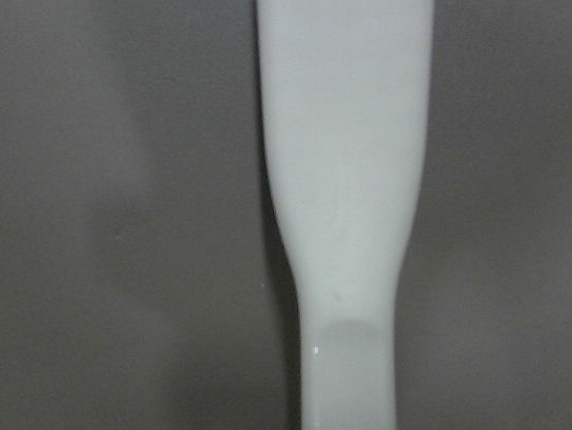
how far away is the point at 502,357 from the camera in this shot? 19.8 cm
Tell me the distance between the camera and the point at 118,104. 17.5 cm
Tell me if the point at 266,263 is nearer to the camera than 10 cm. No
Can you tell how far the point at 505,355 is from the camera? 19.8 cm
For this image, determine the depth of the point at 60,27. 16.9 cm
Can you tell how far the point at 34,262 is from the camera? 18.9 cm
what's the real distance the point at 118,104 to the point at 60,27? 3.2 cm
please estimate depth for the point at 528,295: 19.2 cm
